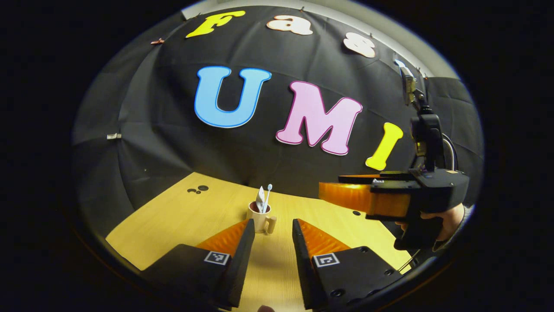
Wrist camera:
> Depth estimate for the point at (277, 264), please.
29.4 centimetres.
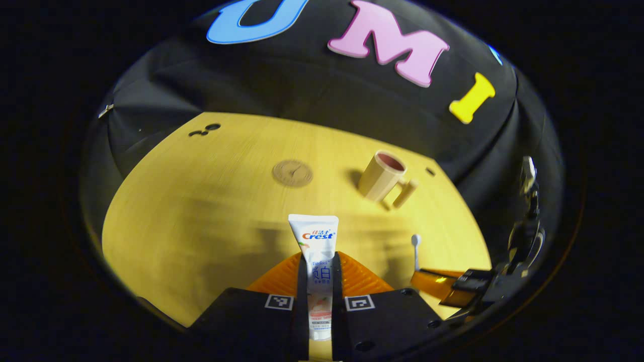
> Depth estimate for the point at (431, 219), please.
36.8 centimetres.
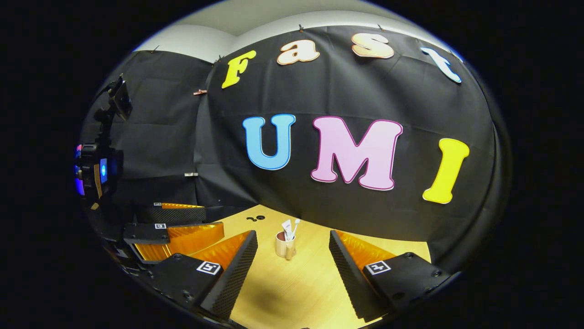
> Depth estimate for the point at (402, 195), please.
46.6 centimetres.
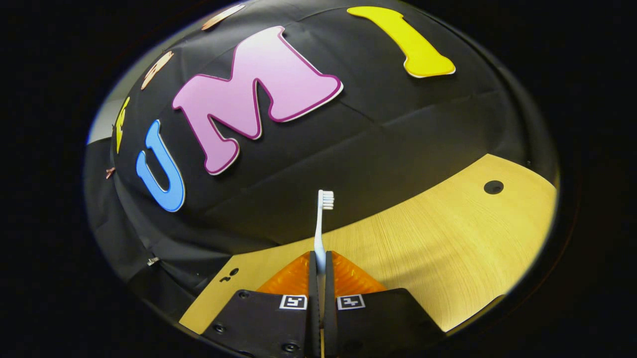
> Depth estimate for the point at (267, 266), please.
42.3 centimetres.
